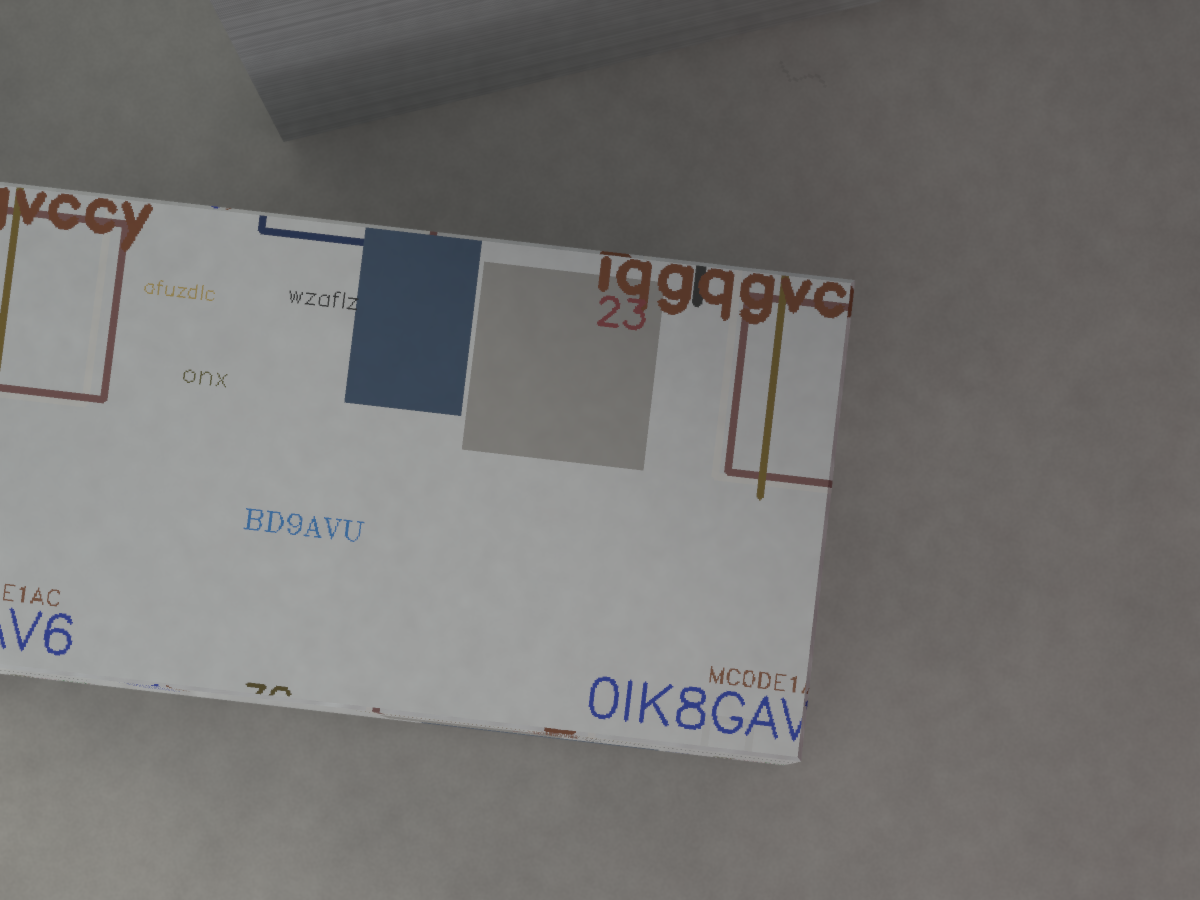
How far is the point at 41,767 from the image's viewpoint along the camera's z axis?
2.979 feet

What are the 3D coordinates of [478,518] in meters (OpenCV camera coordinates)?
(-0.024, 0.013, 0.820)

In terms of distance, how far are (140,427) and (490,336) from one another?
0.231 ft

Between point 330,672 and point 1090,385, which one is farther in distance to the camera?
point 1090,385

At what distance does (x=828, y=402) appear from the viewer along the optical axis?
32.35 inches

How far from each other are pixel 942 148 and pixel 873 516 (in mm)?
82

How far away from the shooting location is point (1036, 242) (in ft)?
3.005

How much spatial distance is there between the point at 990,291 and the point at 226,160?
0.553 feet

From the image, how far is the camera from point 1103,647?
2.981ft

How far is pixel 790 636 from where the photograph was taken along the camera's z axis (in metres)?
0.818

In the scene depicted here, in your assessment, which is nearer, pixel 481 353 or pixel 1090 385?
pixel 481 353

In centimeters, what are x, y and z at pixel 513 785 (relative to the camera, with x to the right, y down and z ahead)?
(-1.9, 7.2, 90.7)

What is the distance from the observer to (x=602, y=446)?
821mm

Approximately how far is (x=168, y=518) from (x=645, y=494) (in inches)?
3.66

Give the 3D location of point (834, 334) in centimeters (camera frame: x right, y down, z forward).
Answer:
(4.6, -2.3, 82.3)

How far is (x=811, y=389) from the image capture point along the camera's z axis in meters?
0.822

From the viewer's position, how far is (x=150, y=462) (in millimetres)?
821

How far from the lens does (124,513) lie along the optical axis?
2.692ft

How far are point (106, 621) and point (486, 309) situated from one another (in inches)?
3.76

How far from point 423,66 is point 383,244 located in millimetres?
57
